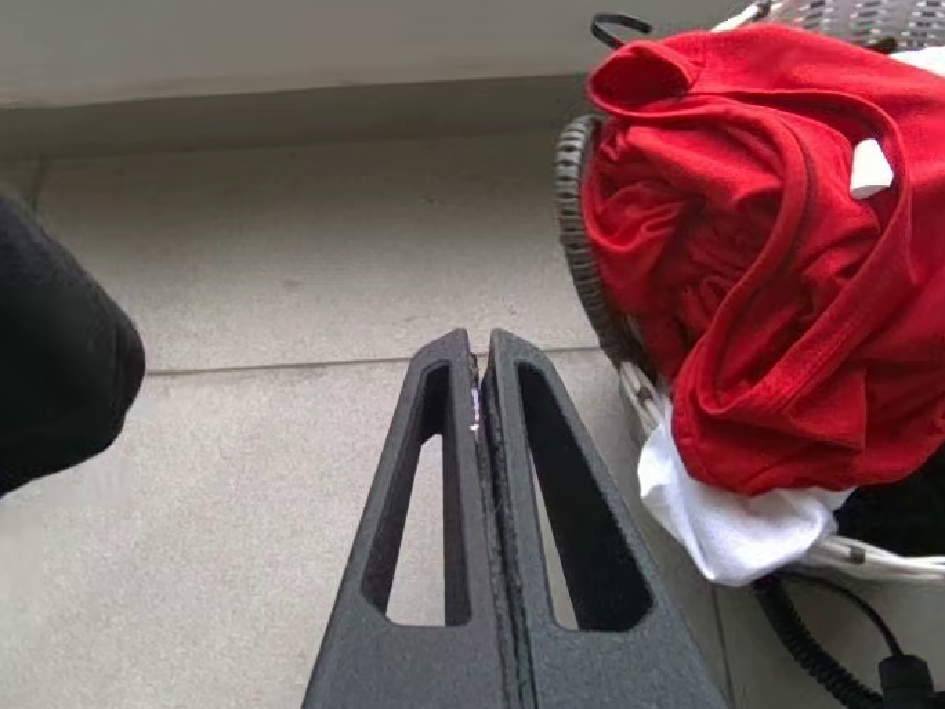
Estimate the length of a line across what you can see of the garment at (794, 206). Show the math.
Physical span ≈ 21.8 cm
Edges: (774, 25), (826, 487)
Apparent span = √((826 − 774)² + (487 − 25)²) = 465 px
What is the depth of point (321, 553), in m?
0.754
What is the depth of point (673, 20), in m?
0.756
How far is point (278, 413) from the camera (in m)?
0.802
